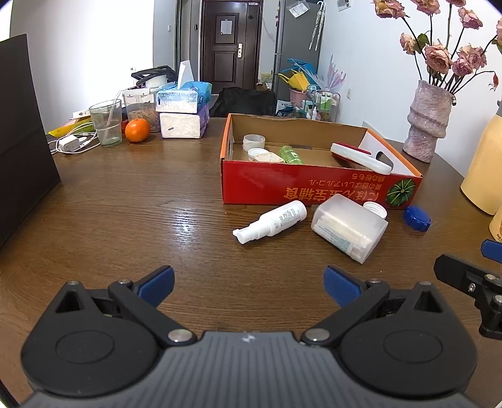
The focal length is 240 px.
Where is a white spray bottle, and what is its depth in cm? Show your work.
Position in the image: (271, 221)
Edge pixels: (265, 213), (276, 234)
Span in the image = sqrt((276 - 265)**2 + (234 - 213)**2) = 24 px
True span ~ 2.9 cm
Depth = focal length * true span / span in the image = 240 * 2.9 / 24 = 29.0 cm
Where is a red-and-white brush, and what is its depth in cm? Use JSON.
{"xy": [361, 157], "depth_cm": 34.2}
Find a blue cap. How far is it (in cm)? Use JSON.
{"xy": [416, 218], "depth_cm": 31.1}
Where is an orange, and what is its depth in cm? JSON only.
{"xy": [137, 130], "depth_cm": 48.5}
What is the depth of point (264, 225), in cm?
27.2
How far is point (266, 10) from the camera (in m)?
3.253
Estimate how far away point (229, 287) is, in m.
0.229
